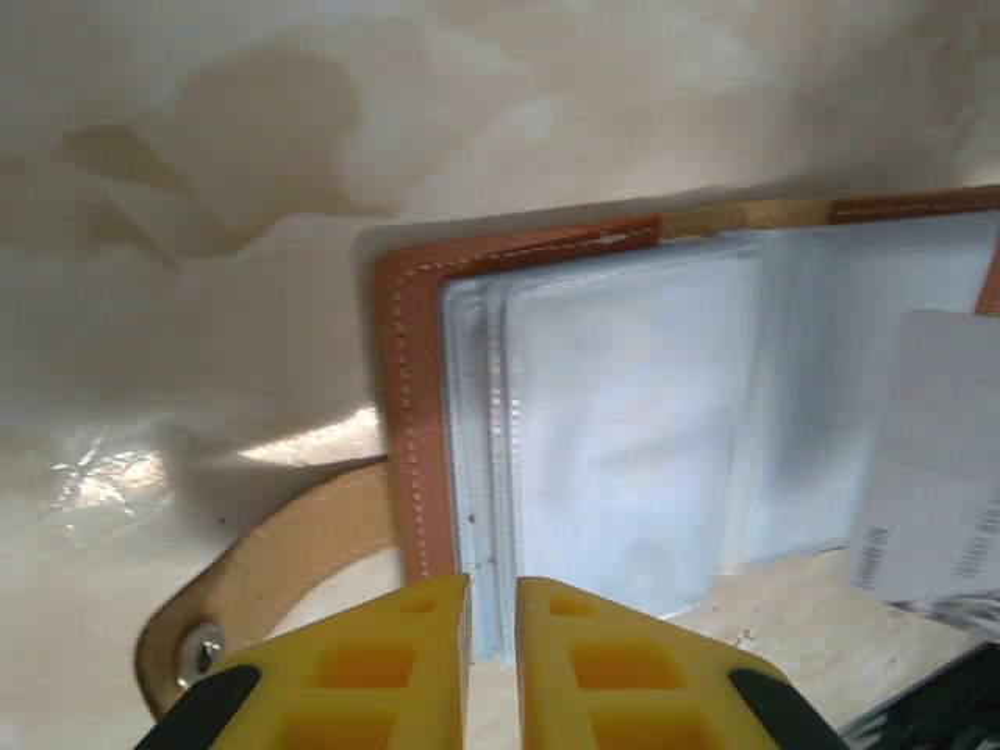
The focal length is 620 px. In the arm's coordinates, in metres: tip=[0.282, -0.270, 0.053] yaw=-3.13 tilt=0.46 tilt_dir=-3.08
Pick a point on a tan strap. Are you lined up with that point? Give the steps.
Tan strap: at (332, 527)
Spot straight below the gripper: (418, 489)
Error right in the image ~ -0.017 m
Error up in the image ~ -0.006 m
Image right, in the arm's axes = (cos(yaw), sin(yaw)) = (cos(-3.13), sin(-3.13)) = (-1.000, -0.012)
Image up, in the arm's axes = (-sin(yaw), cos(yaw)) = (0.012, -1.000)
Move = error right * image right + error up * image up = -0.017 * (-1.000, -0.012) + (-0.006) * (0.012, -1.000) = (0.017, 0.006) m
New position = tip + move = (0.282, -0.270) + (0.017, 0.006) = (0.299, -0.264) m
Length of the move = sqrt(0.017**2 + 0.006**2) = 0.018 m
Lined up (within 0.02 m)? 0.018 < 0.02, so yes
